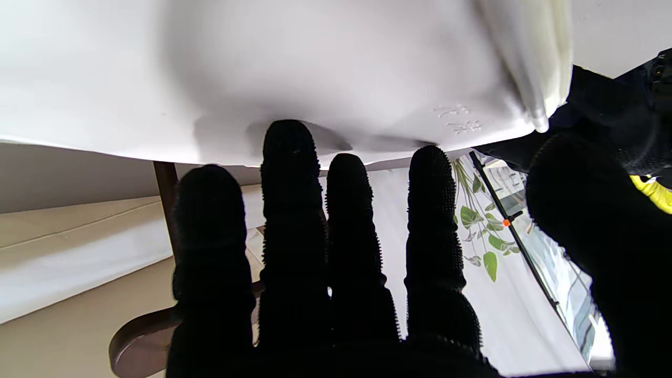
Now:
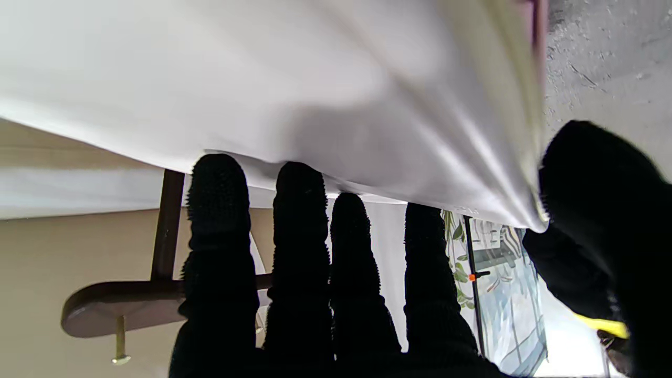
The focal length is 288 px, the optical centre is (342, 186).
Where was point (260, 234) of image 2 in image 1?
hidden
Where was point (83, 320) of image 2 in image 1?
[129, 360]
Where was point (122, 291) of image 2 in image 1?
[158, 320]
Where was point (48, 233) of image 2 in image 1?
[86, 311]
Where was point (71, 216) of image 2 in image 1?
[102, 288]
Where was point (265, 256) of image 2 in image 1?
hidden
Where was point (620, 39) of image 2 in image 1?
out of view
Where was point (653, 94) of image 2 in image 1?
out of view
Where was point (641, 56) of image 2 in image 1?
out of view
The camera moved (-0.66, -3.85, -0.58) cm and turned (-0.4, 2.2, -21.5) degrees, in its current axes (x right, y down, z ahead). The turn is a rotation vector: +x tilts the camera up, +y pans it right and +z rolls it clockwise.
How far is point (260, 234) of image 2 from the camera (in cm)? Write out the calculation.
In image 1: hidden, so can't triangulate
Depth: about 48.1 cm
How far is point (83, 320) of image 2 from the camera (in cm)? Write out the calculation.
In image 1: (129, 360)
Lens distortion: small
Without the rotation = (129, 360) rotated by (0.4, -2.2, 21.5) degrees = (61, 268)
Parallax in y = 268 - 320 = -52 px
Pixels from centre = 268 - 186 = 82 px
Depth = (focal length * move down - pixels from centre * move ahead) / parallax = (288 * (-3.85) - 82 * (-0.58)) / (-52) = (-1108.8 - (-47.56)) / (-52) = -1061.24 / (-52) = 20.4 cm
